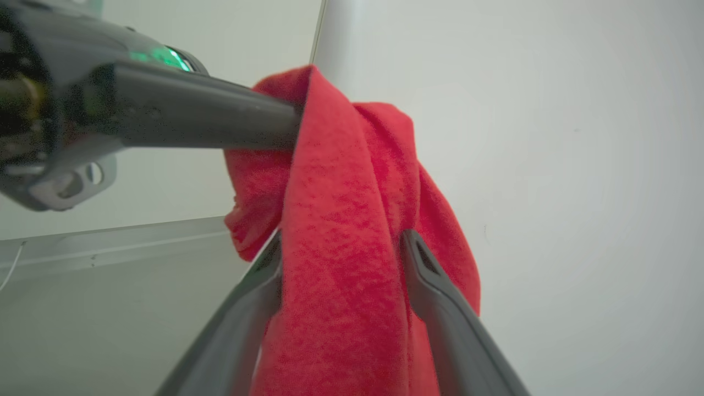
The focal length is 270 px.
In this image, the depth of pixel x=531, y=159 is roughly 49.7cm.
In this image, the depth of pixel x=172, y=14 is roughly 44.3cm.
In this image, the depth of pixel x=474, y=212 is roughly 59.4cm.
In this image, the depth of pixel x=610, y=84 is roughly 39.4cm.
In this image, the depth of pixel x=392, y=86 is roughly 72.7cm.
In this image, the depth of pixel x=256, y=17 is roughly 57.2cm.
